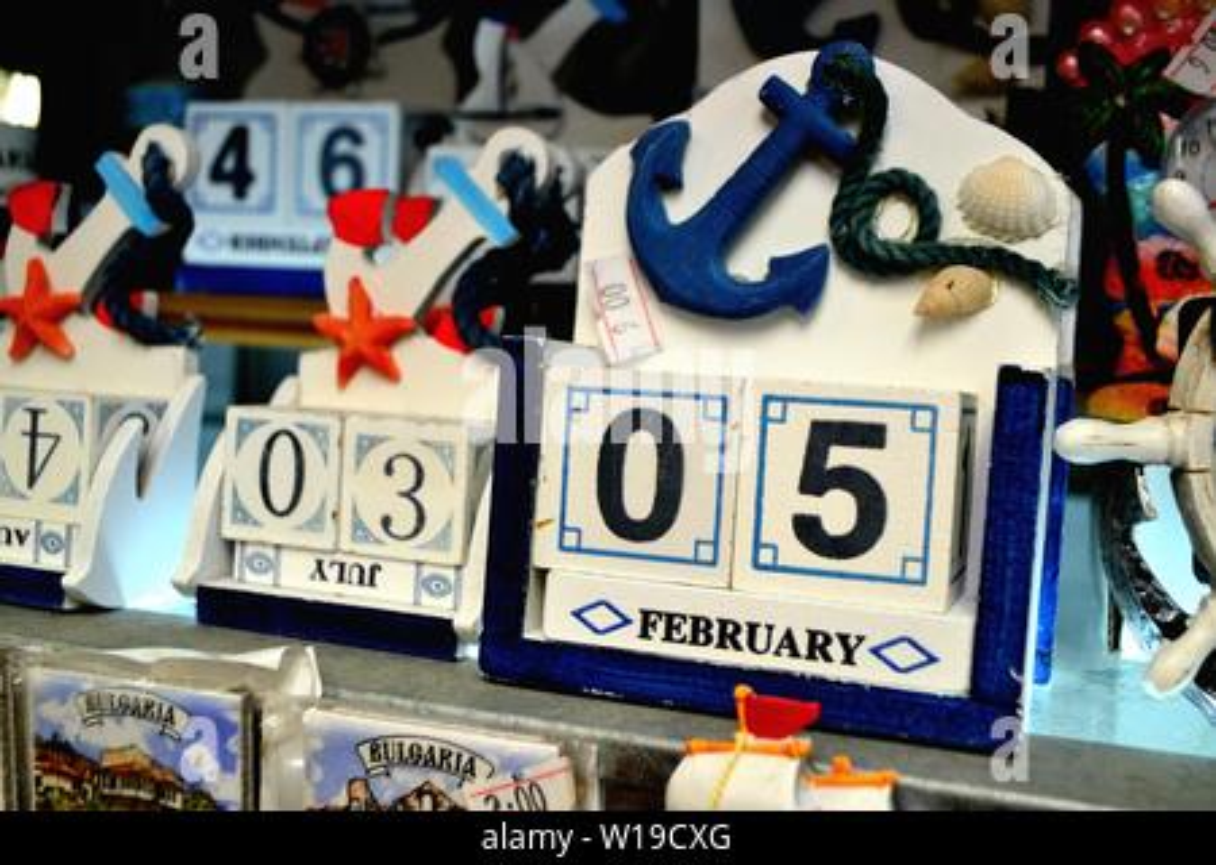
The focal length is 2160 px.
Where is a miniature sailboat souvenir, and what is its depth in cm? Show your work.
Location: (771, 766)
Endpoints: (682, 760), (895, 777)
Apparent size = sqrt((895 - 682)**2 + (777 - 760)**2) = 214 px
True size ~ 3.9 cm
Depth = focal length * true size / apparent size = 2160 * 3.9 / 214 = 39.4 cm
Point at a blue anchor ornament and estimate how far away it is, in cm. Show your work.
Location: (736, 204)
Endpoints: (666, 301), (855, 44)
Apparent size = sqrt((855 - 666)**2 + (301 - 44)**2) = 319 px
True size ~ 6.5 cm
Depth = focal length * true size / apparent size = 2160 * 6.5 / 319 = 44.0 cm
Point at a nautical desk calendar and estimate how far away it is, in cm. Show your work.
Location: (798, 412)
Endpoints: (701, 709), (912, 77)
Apparent size = sqrt((912 - 701)**2 + (709 - 77)**2) = 666 px
True size ~ 13.3 cm
Depth = focal length * true size / apparent size = 2160 * 13.3 / 666 = 43.1 cm
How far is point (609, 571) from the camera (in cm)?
43.4
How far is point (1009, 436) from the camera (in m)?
0.407
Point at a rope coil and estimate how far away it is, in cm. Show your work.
Location: (917, 195)
Endpoints: (825, 79), (1066, 306)
Apparent size = sqrt((1066 - 825)**2 + (306 - 79)**2) = 331 px
True size ~ 6.6 cm
Depth = focal length * true size / apparent size = 2160 * 6.6 / 331 = 43.1 cm
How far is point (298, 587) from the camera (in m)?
0.479
